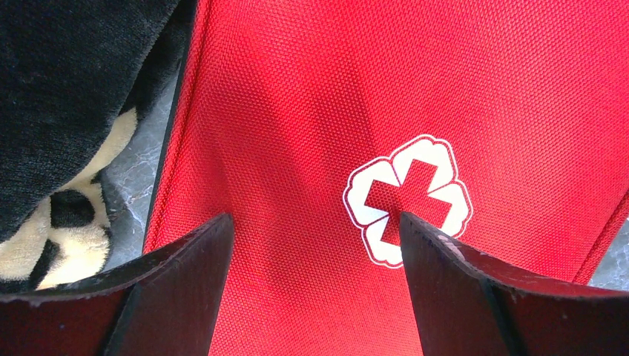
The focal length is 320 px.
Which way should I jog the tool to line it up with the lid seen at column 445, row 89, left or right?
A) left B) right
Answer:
B
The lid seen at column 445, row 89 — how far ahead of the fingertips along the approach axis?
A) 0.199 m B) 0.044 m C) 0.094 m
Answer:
B
